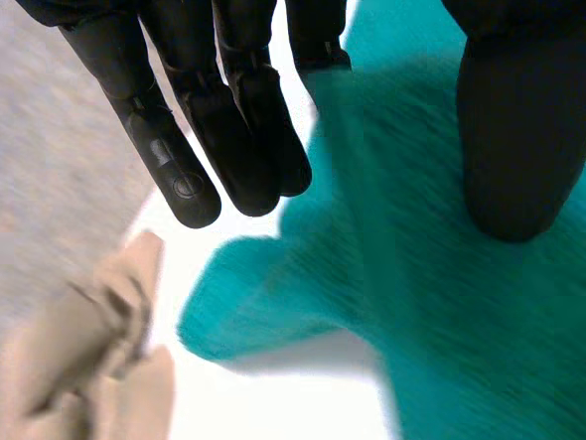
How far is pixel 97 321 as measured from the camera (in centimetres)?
30.3

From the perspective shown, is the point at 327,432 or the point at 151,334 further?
the point at 151,334

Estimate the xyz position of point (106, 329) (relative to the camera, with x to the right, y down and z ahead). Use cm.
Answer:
(-14.7, 8.7, 31.0)

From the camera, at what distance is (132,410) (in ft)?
0.807

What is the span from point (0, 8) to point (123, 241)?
0.332 m

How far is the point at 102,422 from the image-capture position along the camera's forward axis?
24.0 centimetres

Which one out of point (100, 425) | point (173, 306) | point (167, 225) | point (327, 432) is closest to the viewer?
point (327, 432)

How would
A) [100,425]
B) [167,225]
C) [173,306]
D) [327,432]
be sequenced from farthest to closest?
[167,225]
[173,306]
[100,425]
[327,432]

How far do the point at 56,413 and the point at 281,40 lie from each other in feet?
1.498

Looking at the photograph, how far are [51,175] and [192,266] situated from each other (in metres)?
0.325

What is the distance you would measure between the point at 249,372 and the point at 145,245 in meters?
0.234

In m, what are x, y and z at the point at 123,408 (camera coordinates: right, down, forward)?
(-0.105, 0.118, 0.243)

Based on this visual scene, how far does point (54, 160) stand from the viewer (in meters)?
0.539

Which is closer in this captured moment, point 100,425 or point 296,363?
point 296,363

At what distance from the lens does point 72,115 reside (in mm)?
541

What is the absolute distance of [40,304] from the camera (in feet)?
1.831

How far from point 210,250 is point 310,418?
192 mm

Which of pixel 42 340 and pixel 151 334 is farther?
pixel 151 334

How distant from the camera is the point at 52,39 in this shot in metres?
0.516

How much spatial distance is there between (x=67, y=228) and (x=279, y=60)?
14.99 inches

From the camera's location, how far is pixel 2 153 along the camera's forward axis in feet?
1.666

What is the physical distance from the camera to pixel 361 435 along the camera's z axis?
0.159 meters

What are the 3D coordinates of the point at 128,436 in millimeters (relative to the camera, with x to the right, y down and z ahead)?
(-100, 133, 239)
